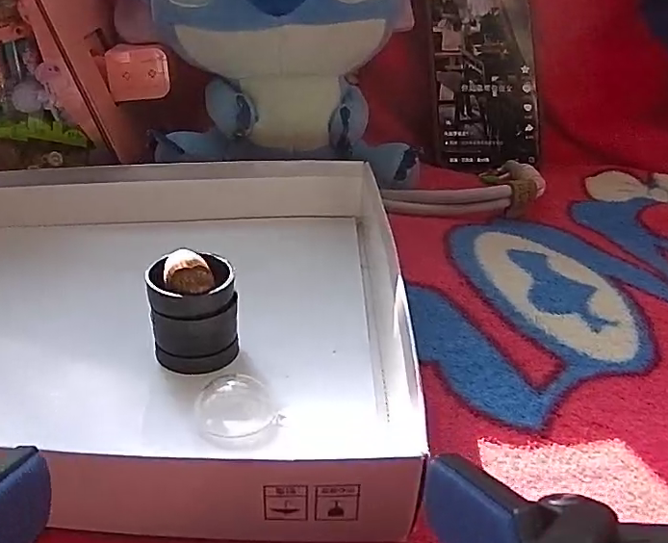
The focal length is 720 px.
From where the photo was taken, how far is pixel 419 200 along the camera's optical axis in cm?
40.4

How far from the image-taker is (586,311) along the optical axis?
1.005 ft

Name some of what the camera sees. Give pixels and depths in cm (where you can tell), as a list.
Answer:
- clear dome (240, 409)
- shallow white cardboard box (81, 491): 18.6 cm
- phone (485, 58): 47.0 cm

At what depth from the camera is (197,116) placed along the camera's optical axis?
43.7 cm

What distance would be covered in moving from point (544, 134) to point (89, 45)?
311 mm

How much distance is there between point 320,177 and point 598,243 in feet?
0.509

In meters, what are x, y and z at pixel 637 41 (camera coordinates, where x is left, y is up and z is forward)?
(-0.229, 0.169, 0.483)

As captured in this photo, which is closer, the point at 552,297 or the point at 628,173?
the point at 552,297

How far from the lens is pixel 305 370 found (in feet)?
0.896

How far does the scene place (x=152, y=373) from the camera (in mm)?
269

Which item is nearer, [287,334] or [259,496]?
[259,496]

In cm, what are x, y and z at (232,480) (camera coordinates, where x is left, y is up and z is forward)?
(2.6, -5.6, 18.4)

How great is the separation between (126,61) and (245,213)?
5.13 inches

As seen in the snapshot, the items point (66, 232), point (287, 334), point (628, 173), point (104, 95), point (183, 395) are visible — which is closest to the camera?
point (183, 395)

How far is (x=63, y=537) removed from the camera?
0.194 m

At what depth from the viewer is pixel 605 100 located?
48.5 cm

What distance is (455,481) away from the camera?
121mm

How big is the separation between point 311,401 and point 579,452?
0.097m
